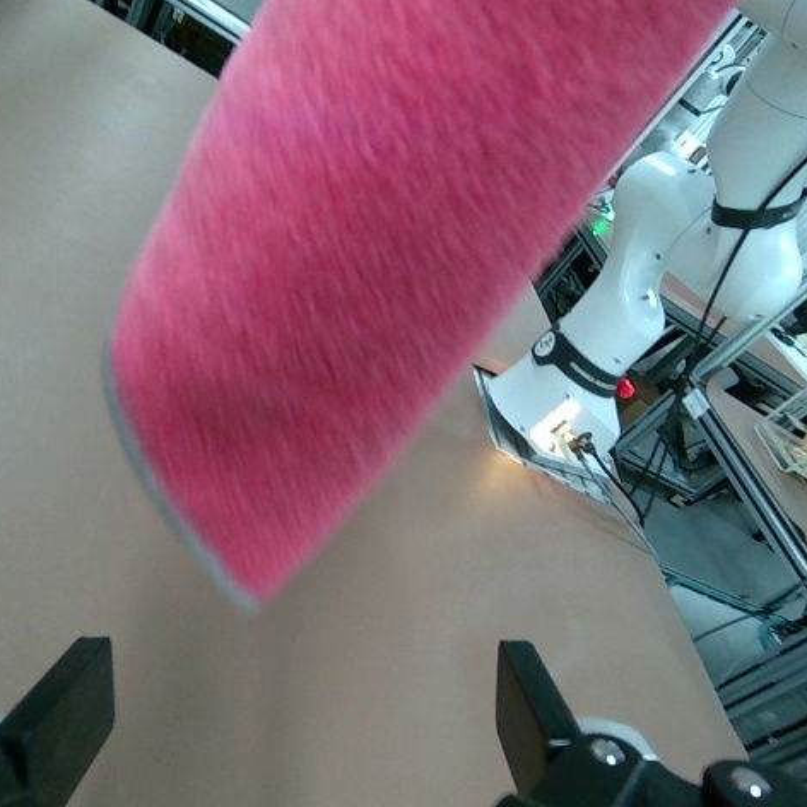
wrist-cam gripper alignment to the cloth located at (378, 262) - 1.7 centimeters right / 9.6 centimeters up
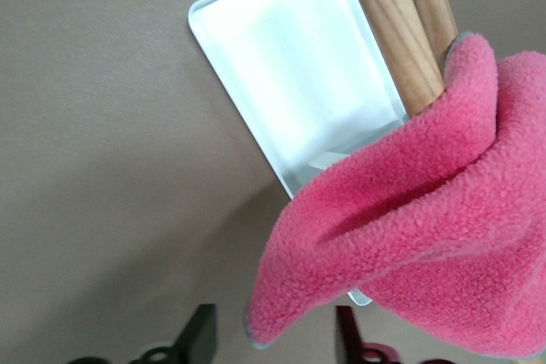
wrist-cam gripper alignment to the rods - 4.0 centimeters right / 11.5 centimeters up
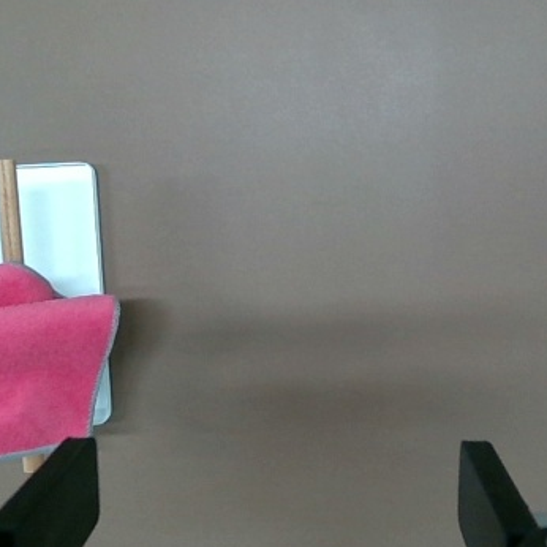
wrist-cam gripper alignment to the rack located at (10, 214) - 22.3 centimeters left / 4.1 centimeters up
